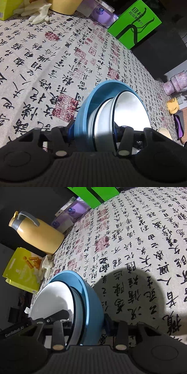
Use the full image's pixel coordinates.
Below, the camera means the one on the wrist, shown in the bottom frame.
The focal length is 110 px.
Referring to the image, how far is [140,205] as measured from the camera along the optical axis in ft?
0.804

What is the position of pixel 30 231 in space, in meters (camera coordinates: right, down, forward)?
(-0.300, -0.248, 0.416)

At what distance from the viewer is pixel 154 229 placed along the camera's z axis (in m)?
0.185

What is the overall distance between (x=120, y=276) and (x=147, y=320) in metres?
0.095

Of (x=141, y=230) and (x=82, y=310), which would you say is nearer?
(x=82, y=310)

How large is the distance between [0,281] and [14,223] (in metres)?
2.139

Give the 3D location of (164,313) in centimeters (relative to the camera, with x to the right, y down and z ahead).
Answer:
(9.7, 4.2, 11.8)

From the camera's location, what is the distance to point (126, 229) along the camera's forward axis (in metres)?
0.240

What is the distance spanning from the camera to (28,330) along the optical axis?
0.070 m

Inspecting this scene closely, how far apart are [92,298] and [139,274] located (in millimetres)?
103

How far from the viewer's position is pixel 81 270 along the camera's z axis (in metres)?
0.287

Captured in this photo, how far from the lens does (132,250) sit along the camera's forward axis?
20.4 cm

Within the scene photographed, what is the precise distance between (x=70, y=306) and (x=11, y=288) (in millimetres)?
2475

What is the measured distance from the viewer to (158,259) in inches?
6.14

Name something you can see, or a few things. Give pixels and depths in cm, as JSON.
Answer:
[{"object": "white bowl", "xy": [52, 300], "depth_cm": 17.6}, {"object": "yellow thermos jug", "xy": [38, 233], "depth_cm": 43.8}, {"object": "yellow-green box", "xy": [20, 272], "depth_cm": 43.3}, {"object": "blue bowl", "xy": [94, 302], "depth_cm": 11.4}]

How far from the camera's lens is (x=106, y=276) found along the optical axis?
0.220m

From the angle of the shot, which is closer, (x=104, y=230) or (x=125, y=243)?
(x=125, y=243)

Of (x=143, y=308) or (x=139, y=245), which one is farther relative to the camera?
(x=139, y=245)
